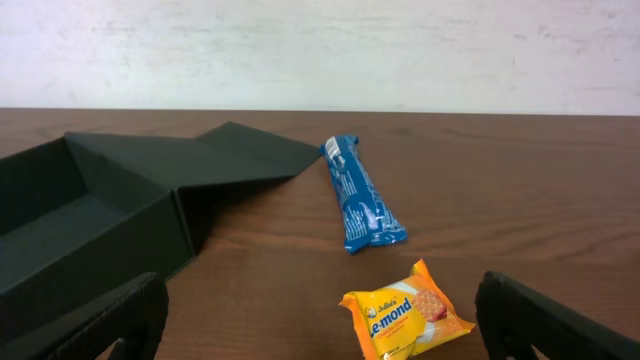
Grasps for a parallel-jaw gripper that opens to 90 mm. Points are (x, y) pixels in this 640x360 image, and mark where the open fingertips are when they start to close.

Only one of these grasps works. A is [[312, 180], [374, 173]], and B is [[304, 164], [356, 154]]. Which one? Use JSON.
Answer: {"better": "A", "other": "off_balance"}

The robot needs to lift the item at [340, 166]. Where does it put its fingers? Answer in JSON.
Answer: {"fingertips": [[319, 198], [379, 186]]}

